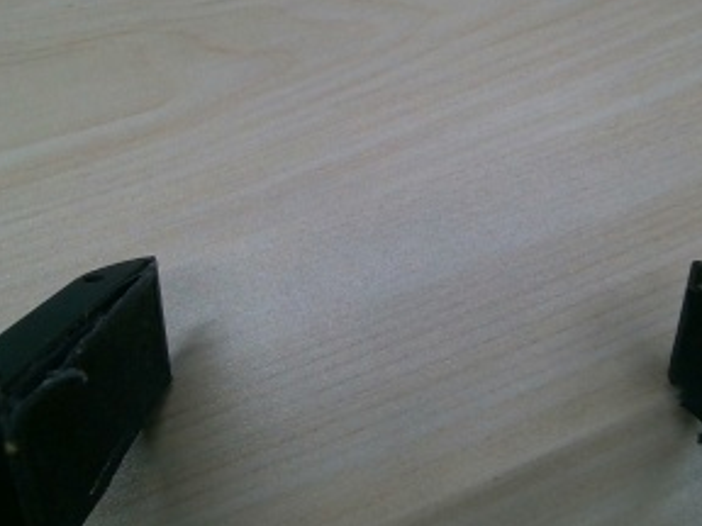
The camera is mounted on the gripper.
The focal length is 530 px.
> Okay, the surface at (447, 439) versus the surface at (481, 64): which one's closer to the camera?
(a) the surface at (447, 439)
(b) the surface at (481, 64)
a
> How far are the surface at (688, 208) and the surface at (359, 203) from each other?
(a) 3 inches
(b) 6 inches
a
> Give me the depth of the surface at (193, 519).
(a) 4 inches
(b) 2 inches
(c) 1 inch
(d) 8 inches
a
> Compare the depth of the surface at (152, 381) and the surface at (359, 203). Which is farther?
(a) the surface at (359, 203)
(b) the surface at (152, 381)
a
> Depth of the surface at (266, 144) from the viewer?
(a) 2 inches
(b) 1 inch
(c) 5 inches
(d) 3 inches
c
